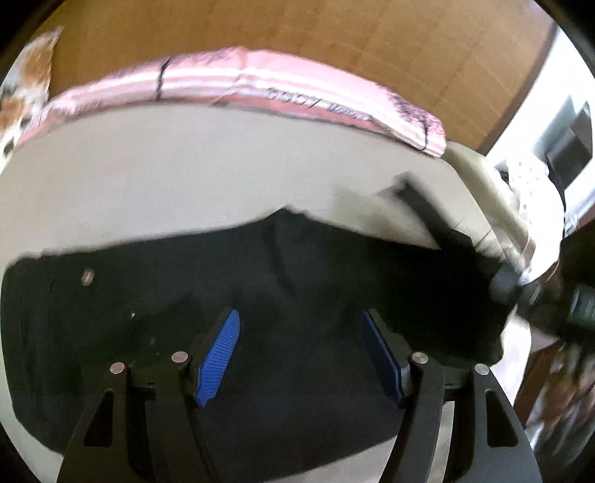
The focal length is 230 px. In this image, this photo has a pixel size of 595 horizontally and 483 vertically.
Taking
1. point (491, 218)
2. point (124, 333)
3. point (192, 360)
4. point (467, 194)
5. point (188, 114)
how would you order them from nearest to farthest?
1. point (192, 360)
2. point (124, 333)
3. point (188, 114)
4. point (467, 194)
5. point (491, 218)

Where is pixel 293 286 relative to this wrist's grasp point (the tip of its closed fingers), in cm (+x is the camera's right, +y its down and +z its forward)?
(-0.5, -0.3, 7.3)

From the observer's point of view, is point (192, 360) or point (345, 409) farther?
point (345, 409)

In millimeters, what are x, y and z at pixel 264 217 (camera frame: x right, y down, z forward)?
(-35, -34, 235)

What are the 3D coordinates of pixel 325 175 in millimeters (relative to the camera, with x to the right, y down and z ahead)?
(38, -105, 306)

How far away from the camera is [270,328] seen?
0.18 metres

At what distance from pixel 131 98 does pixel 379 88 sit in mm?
504

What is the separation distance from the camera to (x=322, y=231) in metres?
0.24

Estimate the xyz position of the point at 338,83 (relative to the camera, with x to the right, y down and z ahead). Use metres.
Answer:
(0.074, -0.315, 0.342)

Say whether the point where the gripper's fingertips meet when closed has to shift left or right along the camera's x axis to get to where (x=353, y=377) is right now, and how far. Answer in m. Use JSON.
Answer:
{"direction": "right", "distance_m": 0.049}

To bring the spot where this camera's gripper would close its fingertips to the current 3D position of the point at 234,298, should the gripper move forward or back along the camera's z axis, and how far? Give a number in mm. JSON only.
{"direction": "forward", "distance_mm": 50}

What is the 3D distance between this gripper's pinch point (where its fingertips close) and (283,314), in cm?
6.2

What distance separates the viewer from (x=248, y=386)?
0.15m

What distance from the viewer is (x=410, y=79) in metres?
0.45

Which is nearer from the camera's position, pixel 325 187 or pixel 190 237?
pixel 190 237

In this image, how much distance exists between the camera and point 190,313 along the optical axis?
16.1 centimetres

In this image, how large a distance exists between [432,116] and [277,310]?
0.63 metres

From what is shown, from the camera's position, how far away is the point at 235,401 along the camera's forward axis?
0.14m

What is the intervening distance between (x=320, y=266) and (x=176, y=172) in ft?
0.65

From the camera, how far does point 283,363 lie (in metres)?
0.17

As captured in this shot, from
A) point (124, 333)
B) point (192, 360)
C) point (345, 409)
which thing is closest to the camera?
point (192, 360)

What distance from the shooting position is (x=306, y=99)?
33.8cm

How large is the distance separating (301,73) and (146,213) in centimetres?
33.9

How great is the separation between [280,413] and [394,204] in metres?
0.31

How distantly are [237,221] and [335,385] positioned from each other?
181 mm

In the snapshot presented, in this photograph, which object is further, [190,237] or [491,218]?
[491,218]

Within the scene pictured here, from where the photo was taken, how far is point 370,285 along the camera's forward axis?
230 millimetres
